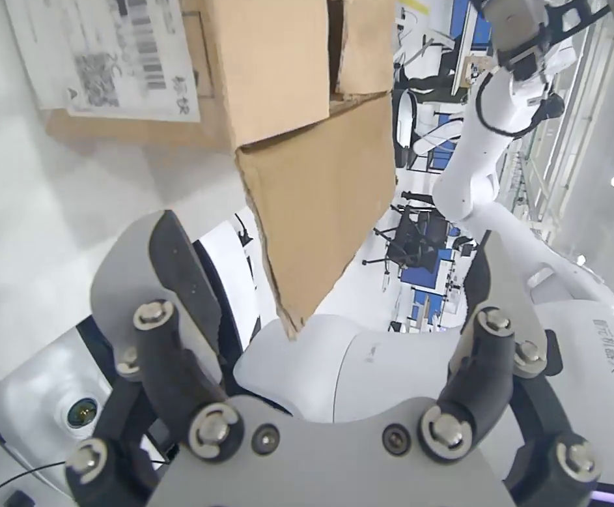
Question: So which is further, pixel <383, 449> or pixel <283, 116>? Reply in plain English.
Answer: It's pixel <283, 116>.

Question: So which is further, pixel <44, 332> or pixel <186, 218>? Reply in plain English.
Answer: It's pixel <186, 218>.

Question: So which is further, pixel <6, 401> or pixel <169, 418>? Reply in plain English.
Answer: It's pixel <6, 401>.

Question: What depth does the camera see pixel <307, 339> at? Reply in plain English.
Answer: About 0.49 m.

